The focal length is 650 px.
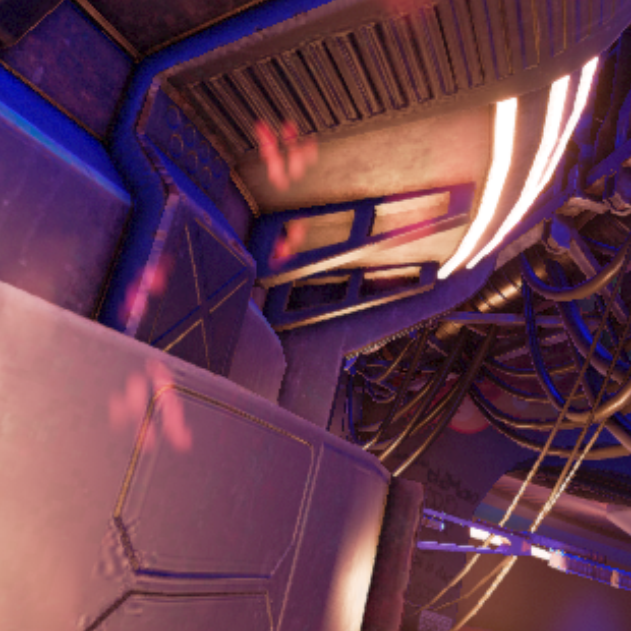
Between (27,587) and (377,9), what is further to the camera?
(377,9)

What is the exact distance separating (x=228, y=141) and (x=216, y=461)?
994 millimetres

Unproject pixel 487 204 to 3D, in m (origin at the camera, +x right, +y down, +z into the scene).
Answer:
(0.61, -0.42, 2.46)

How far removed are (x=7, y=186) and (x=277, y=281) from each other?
1333mm

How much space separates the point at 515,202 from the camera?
2.59 m

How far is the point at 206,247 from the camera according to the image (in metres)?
1.49

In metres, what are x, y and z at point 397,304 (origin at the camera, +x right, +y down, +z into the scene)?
(0.38, -0.07, 3.29)

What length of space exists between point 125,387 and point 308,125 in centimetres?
104

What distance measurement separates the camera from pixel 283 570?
4.61ft

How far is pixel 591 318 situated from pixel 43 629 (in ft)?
30.0

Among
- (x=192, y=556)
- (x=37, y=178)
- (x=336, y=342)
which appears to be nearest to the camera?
(x=192, y=556)

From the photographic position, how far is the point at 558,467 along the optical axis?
27225 mm

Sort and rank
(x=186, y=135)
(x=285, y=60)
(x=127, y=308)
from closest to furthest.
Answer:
(x=127, y=308), (x=285, y=60), (x=186, y=135)

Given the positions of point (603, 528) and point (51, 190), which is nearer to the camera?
point (51, 190)

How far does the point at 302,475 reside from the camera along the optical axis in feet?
4.69

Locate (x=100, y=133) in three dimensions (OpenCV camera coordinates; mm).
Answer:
(-517, -439, 1473)

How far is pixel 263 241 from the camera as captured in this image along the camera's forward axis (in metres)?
2.35

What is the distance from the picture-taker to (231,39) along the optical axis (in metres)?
1.44

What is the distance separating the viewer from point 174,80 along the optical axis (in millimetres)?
1521

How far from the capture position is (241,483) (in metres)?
1.19

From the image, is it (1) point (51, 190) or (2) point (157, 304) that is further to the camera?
(2) point (157, 304)

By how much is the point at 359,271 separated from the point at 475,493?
20.0m

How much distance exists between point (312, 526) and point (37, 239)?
0.87 meters
